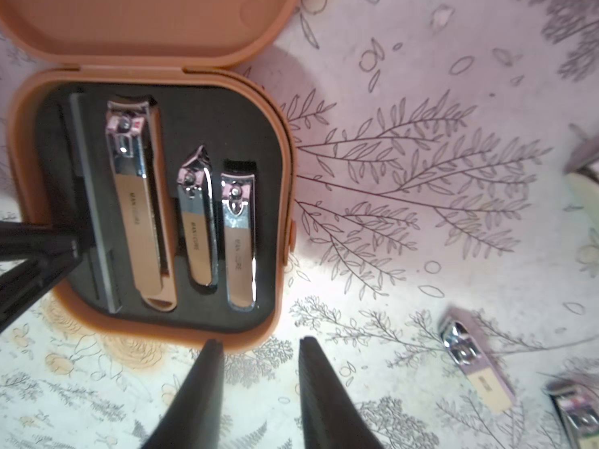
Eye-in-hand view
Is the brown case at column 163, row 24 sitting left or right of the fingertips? left
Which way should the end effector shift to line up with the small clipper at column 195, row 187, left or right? left
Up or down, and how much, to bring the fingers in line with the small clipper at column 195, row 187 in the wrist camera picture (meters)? 0.047 up
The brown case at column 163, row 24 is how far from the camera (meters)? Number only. 0.092
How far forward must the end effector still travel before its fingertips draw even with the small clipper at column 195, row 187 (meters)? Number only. 0.030
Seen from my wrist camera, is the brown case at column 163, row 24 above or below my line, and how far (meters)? 0.097 up
